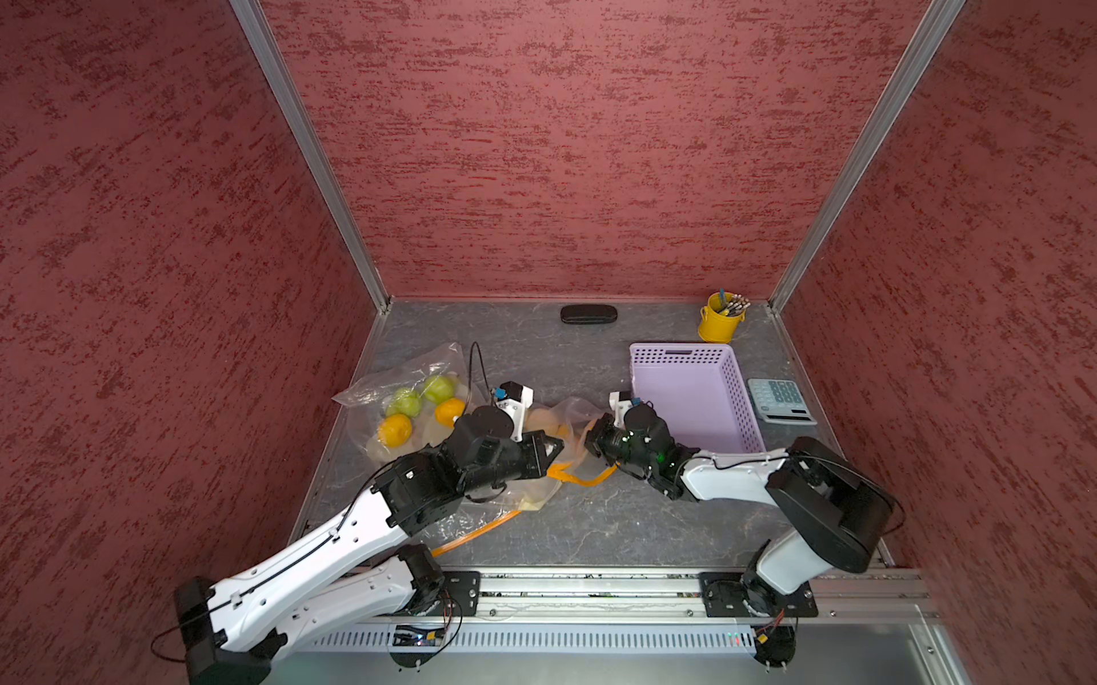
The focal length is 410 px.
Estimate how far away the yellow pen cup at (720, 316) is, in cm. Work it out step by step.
Edges: (700, 308), (740, 325)
True span ≈ 10.7 cm
Apparent span = √((740 − 700)² + (325 − 308)²) = 43 px
Depth = focal length × true span / apparent span = 410 × 10.7 / 43 = 102.0 cm
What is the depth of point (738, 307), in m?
0.993
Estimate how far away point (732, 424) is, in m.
0.976
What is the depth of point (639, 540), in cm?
82.1
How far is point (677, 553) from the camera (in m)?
0.806
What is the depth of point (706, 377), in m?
1.066
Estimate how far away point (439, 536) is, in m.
0.808
